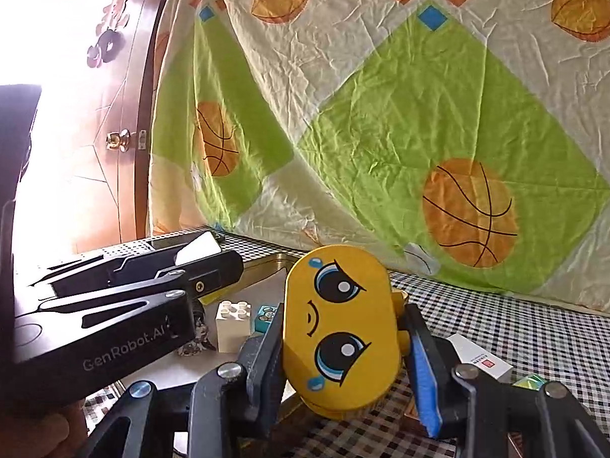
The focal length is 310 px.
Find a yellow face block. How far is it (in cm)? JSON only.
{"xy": [340, 324], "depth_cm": 9.7}
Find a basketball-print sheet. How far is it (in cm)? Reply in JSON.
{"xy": [493, 104], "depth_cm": 38.4}
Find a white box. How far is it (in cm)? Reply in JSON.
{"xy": [468, 351], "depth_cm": 26.5}
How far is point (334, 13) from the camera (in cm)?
44.4
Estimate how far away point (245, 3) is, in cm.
49.8
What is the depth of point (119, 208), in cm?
73.9
